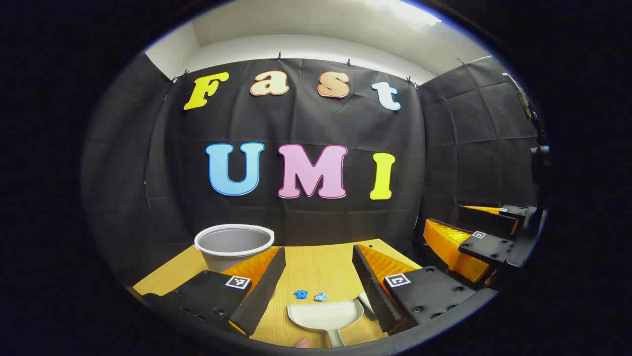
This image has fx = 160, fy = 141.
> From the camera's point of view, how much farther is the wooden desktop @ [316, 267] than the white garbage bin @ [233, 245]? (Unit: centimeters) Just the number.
11.9
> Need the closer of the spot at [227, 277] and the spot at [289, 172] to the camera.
spot at [227, 277]
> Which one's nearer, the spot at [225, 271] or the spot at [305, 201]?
spot at [225, 271]
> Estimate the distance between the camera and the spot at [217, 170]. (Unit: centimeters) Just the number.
67.4
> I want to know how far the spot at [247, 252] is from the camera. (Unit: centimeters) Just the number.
28.0
